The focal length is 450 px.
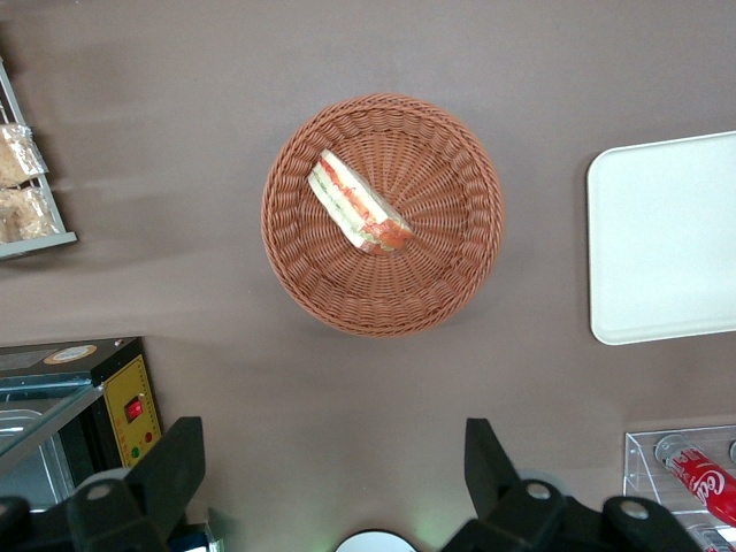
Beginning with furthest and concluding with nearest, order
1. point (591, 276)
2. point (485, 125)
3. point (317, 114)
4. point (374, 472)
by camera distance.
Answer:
point (374, 472) > point (591, 276) > point (485, 125) > point (317, 114)

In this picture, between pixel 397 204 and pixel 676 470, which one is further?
pixel 676 470

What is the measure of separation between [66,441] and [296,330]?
31.1cm

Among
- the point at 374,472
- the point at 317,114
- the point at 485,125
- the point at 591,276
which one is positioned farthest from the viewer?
the point at 374,472

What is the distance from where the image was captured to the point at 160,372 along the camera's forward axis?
2.155 ft

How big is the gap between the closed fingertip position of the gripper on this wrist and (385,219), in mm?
324

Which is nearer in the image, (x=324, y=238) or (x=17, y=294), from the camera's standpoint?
(x=324, y=238)

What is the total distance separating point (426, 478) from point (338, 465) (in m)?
0.14

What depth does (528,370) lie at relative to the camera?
0.64 meters

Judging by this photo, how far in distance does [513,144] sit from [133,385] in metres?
0.60

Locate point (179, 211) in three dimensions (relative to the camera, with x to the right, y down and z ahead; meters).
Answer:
(-0.257, -0.096, 0.598)

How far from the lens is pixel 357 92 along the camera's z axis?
1.819 feet

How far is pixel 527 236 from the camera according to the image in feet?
1.94

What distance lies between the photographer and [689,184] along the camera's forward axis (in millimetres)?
566

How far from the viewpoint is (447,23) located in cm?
53.2

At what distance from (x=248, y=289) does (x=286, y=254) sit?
9.4 centimetres

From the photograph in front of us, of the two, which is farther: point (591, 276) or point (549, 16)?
point (591, 276)

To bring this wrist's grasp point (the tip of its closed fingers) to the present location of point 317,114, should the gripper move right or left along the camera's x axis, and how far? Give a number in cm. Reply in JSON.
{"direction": "left", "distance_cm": 4.9}

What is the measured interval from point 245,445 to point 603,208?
24.13 inches

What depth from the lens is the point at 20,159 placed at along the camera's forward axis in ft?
1.79

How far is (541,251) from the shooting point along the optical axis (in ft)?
1.95

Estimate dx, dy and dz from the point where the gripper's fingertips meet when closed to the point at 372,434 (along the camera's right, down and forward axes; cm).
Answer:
(1.3, 17.7, 50.7)

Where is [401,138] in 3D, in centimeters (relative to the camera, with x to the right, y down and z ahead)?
(3.8, -17.8, 55.1)

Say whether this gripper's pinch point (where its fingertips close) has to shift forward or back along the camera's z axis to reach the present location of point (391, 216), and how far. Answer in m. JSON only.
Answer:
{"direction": "forward", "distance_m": 0.316}

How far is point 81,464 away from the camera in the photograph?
1.811ft

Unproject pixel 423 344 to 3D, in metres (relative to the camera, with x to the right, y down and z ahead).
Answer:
(0.074, 0.088, 0.633)

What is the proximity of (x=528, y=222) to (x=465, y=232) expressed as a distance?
0.287 feet
